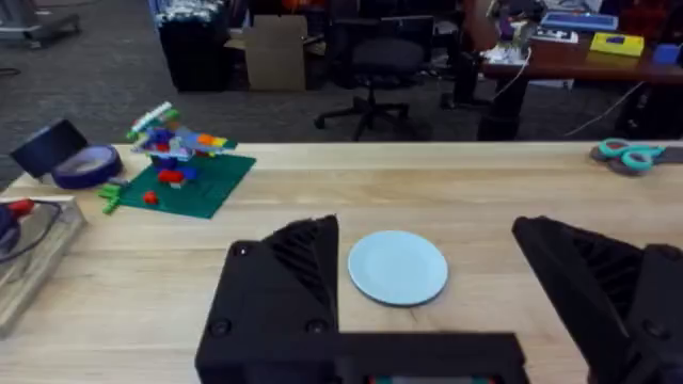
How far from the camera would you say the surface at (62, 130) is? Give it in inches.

23.1 in

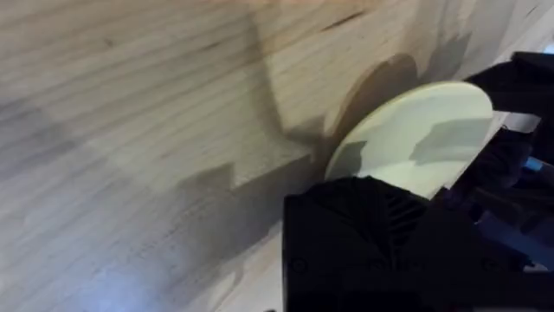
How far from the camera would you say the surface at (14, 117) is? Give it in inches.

2.7 in

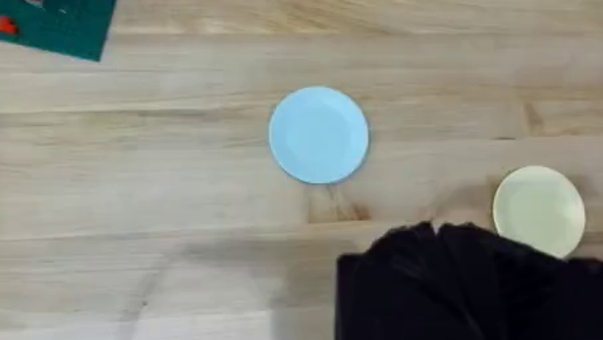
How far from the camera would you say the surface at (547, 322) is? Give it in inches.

5.2 in

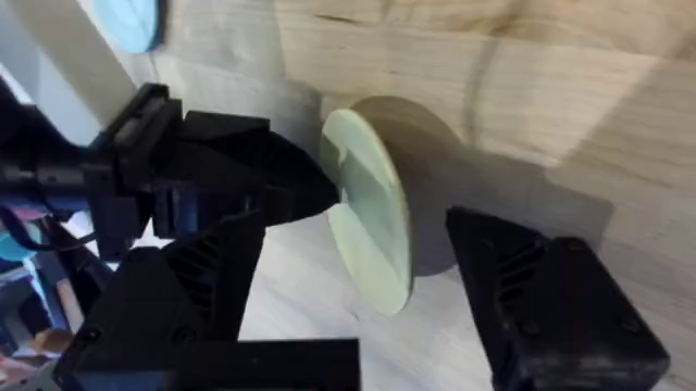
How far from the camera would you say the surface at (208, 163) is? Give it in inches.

8.1 in

